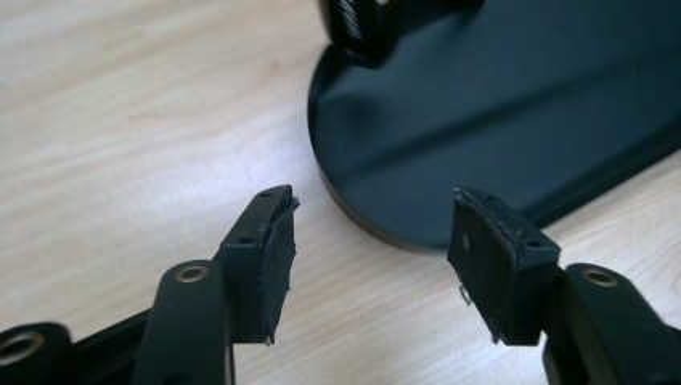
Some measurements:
Any idea how far pixel 260,153 is from pixel 651,129?
1: 355 mm
2: 242 mm

2

Depth of pixel 317,345 from the viewer?
1: 357 mm
2: 694 mm
3: 184 mm
4: 95 mm

3

Let me know the depth of pixel 651,129.
1: 117 mm
2: 64 mm
3: 35 mm
4: 214 mm

4

